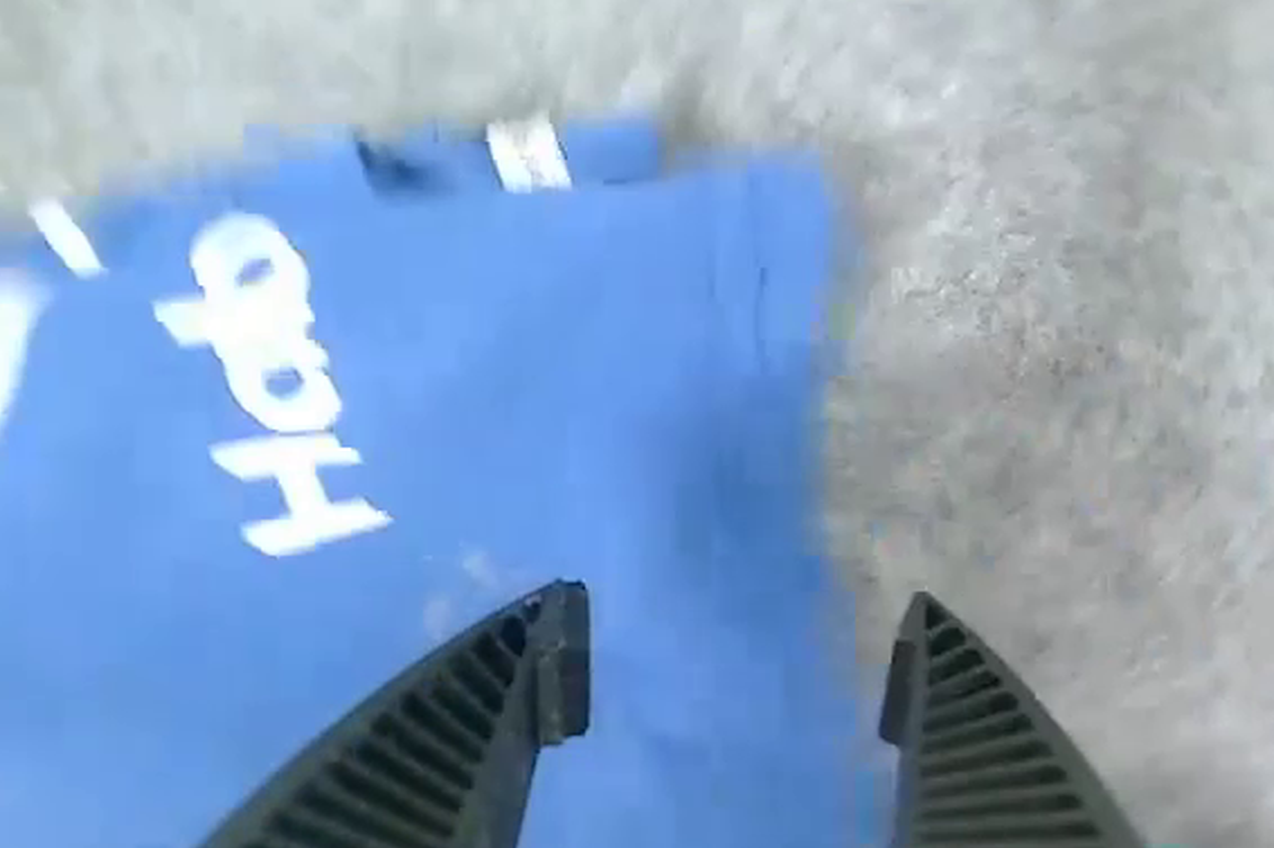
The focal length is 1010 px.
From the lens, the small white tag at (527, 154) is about 7 in away.
